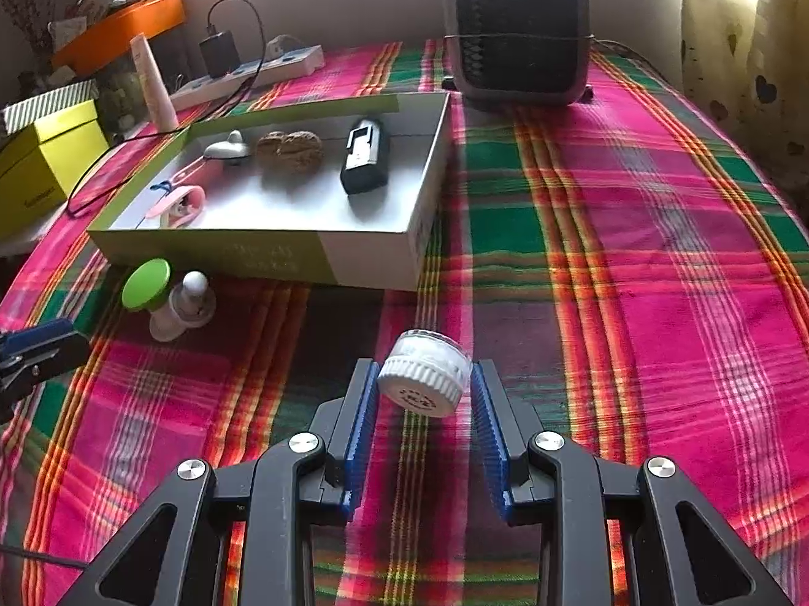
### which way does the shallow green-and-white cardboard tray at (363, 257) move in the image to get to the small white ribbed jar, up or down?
down

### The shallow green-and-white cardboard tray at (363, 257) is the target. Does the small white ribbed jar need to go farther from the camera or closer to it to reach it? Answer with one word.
farther

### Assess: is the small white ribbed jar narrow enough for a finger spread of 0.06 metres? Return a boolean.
true

